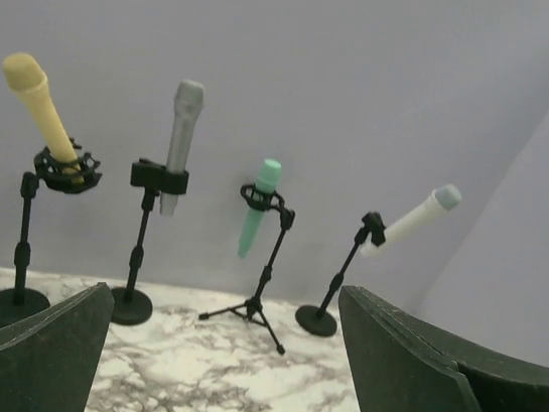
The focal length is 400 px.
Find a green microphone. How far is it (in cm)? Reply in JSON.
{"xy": [267, 180], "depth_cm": 79.4}
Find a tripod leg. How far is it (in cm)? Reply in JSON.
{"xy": [278, 347], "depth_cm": 86.1}
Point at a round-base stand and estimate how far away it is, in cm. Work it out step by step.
Pixel: (323, 326)
Endpoints: (296, 311), (335, 331)
Size in the image = √((335 − 296)² + (331 − 311)²) = 44 px
Real size ≈ 10.8 cm
Depth = focal length × real size / size in the image = 400 × 10.8 / 44 = 98.2 cm
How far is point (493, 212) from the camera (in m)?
1.01
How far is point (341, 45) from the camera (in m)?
0.74
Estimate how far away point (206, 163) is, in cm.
81.2
